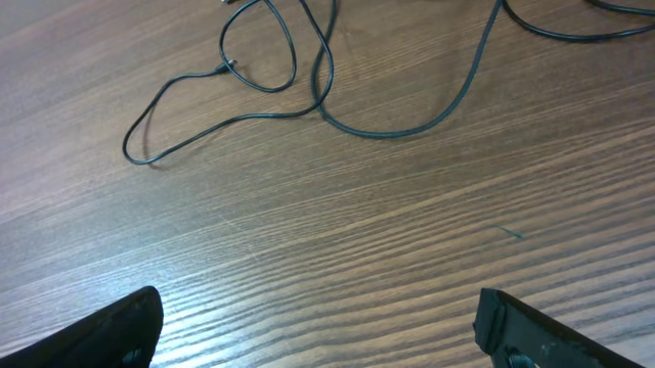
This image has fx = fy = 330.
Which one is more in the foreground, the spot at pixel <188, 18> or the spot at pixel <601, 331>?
the spot at pixel <601, 331>

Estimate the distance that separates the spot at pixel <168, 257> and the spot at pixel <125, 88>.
about 23.4 centimeters

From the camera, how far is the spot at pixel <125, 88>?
about 38.4 centimeters

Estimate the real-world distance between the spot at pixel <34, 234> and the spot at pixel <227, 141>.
about 21.1 centimeters

